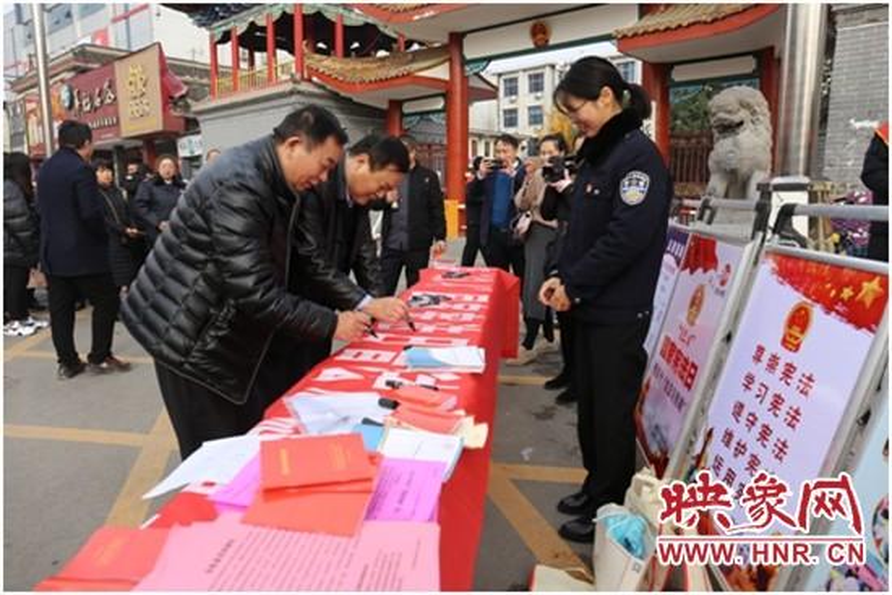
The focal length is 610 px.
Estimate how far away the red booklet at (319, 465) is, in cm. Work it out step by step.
Endpoints: (260, 465), (378, 455)
True span ≈ 20.9 cm
Apparent span = sqrt((378 - 260)^2 + (465 - 455)^2) = 118 px
Depth = focal length * true span / apparent span = 610 * 20.9 / 118 = 108.0 cm
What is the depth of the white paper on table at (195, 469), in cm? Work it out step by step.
Endpoints: (142, 499), (259, 437)
True span ≈ 24.7 cm
Apparent span = sqrt((259 - 142)^2 + (499 - 437)^2) = 132 px
Depth = focal length * true span / apparent span = 610 * 24.7 / 132 = 114.1 cm
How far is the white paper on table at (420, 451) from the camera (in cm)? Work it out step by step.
Endpoints: (385, 431), (458, 460)
True span ≈ 15.6 cm
Apparent span = sqrt((458 - 385)^2 + (460 - 431)^2) = 79 px
Depth = focal length * true span / apparent span = 610 * 15.6 / 79 = 120.5 cm
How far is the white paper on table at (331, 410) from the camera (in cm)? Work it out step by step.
Endpoints: (290, 412), (390, 412)
True span ≈ 22.9 cm
Apparent span = 390 - 290 = 100 px
Depth = focal length * true span / apparent span = 610 * 22.9 / 100 = 139.7 cm
